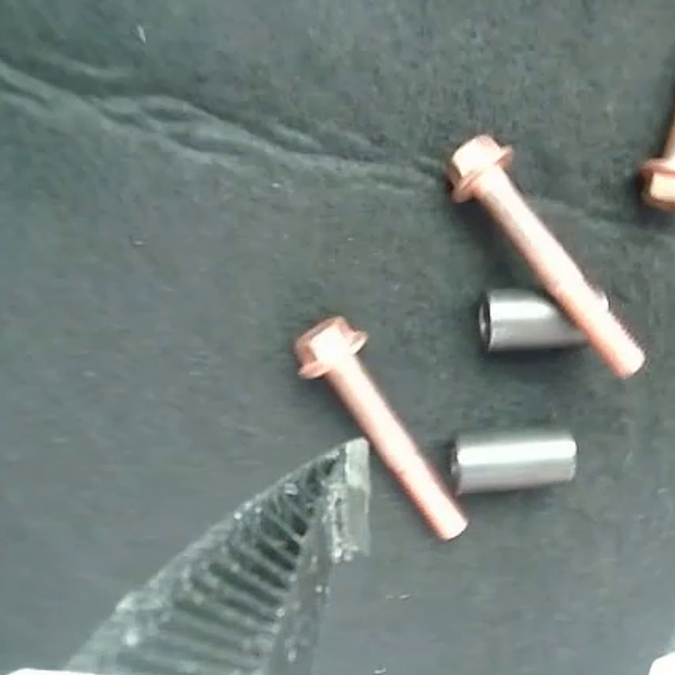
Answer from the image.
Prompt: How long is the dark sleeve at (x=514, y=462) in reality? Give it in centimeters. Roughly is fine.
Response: That's around 4 cm.

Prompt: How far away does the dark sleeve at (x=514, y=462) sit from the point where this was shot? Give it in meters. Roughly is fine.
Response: 0.20 m or so.

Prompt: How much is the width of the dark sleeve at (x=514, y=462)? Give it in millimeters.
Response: 16 mm or so.

